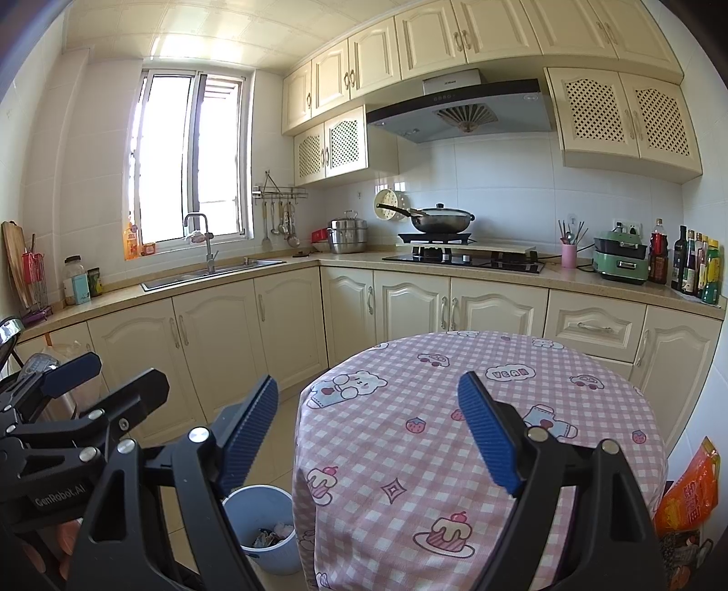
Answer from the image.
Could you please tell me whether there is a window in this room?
Yes, there is.
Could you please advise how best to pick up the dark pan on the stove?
Grip its long handle and keep it level.
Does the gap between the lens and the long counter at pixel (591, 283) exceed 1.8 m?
no
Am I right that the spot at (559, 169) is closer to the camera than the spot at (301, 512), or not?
no
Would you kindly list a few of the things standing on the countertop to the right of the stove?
Pink cup with sticks, green appliance, bottles
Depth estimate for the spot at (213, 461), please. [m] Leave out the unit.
0.07
